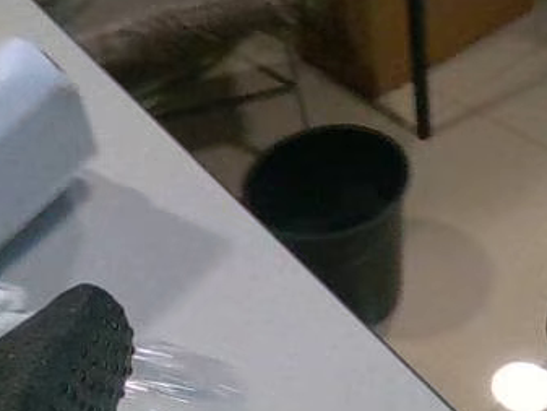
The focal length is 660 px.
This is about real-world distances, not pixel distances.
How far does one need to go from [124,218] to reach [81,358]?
0.703 ft

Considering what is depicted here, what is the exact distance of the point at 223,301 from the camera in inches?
9.70

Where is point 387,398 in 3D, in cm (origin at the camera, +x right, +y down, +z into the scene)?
(3.6, 6.0, 20.3)

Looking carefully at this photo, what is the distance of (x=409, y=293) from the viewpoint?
1.063 meters

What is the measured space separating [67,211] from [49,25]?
0.195 m

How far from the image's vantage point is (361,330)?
22.3 cm

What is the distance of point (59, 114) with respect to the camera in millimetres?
226

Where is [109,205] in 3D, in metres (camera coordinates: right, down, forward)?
(-0.072, 0.001, 0.299)

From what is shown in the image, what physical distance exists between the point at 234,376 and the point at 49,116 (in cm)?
10.5

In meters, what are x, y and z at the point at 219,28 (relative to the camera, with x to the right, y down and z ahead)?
(-0.079, -0.262, 1.030)

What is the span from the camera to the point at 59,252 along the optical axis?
0.925 ft

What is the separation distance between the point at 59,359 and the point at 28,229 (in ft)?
0.773

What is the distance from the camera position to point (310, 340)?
22.5 cm

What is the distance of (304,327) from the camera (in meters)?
0.230

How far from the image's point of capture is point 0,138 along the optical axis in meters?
0.215

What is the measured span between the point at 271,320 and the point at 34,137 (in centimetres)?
10.1

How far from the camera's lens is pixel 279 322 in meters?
0.234
